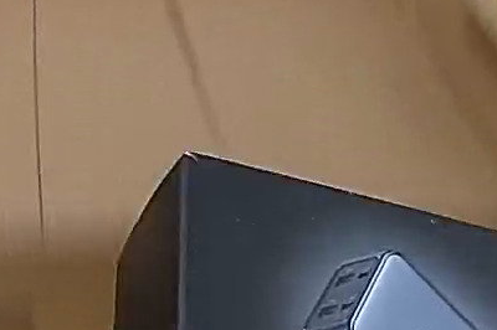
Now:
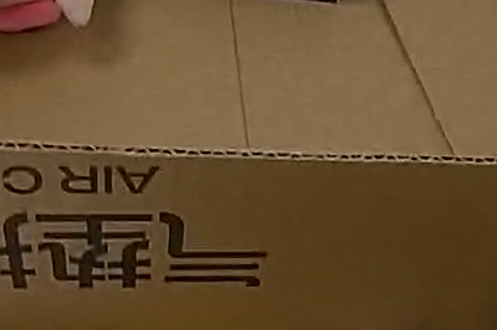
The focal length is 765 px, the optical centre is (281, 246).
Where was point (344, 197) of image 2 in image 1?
[99, 264]
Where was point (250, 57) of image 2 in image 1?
[49, 94]
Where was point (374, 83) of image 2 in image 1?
[167, 115]
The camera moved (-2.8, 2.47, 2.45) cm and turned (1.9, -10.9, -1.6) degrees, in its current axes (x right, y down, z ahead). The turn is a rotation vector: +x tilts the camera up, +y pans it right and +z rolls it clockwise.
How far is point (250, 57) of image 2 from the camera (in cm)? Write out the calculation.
In image 1: (49, 94)
Lens distortion: too large to triangulate
Estimated depth ≈ 36.1 cm
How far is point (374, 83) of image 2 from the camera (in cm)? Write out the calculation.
In image 1: (167, 115)
Lens distortion: small
Without the rotation = (167, 115) rotated by (-1.9, 10.9, 1.6) degrees = (317, 141)
Disparity in y = 141 − 83 = 58 px
Pixels from centre = 141 − 246 = -105 px
Depth = (focal length × move down − pixels from centre × move ahead) / disparity = (765 × 2.47 − (-105) × 2.45) / 58 = (1889.55 − (-257.25)) / 58 = 2146.8 / 58 = 37.0 cm
